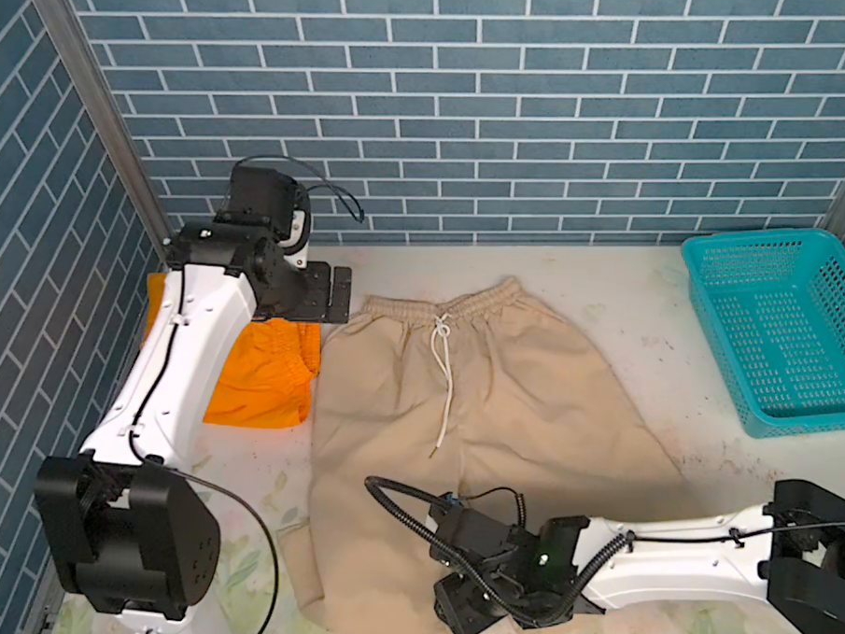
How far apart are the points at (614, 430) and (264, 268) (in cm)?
59.1
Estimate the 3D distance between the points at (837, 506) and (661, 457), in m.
0.478
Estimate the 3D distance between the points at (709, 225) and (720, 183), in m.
0.099
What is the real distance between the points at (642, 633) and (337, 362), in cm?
56.2
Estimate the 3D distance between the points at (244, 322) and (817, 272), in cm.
95.1
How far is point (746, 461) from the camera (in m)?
0.973
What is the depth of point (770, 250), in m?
1.136
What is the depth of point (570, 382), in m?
1.050
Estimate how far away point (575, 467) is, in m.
0.935
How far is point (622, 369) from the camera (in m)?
1.081
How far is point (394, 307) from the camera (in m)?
1.125
